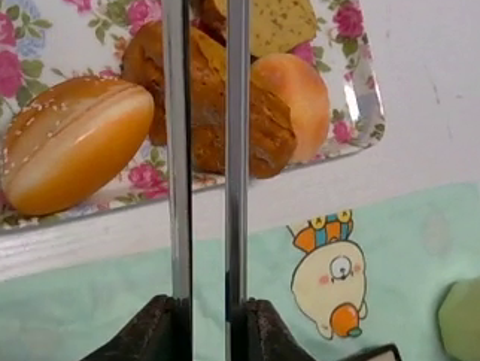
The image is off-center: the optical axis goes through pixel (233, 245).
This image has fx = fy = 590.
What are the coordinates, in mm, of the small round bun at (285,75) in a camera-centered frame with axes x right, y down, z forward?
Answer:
30, -98, 336
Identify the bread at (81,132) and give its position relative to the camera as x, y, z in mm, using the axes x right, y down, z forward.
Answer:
-64, -48, 247
